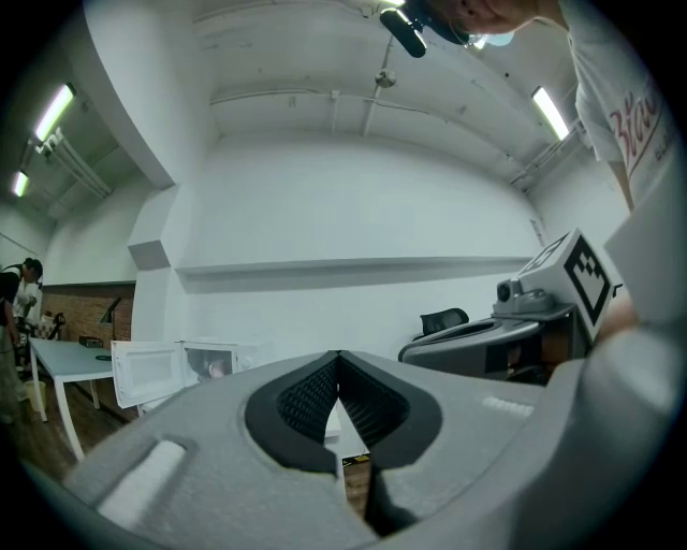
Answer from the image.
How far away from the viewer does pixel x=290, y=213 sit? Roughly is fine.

111 cm

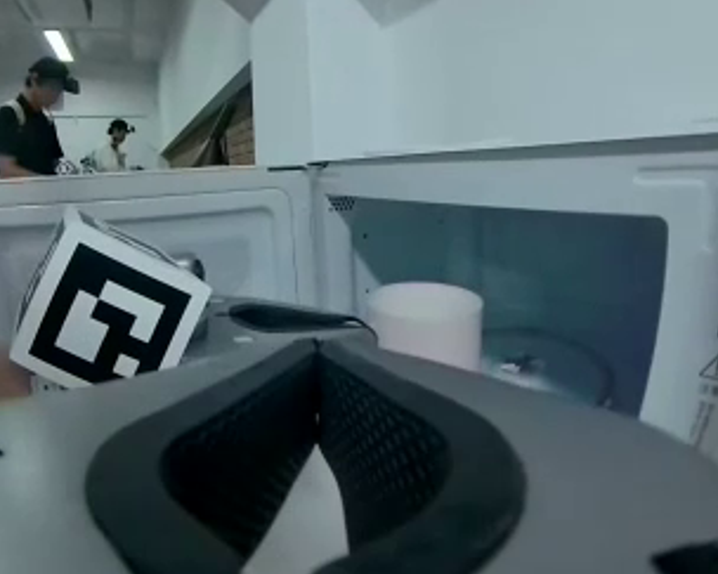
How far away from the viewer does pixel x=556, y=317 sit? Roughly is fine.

44 cm

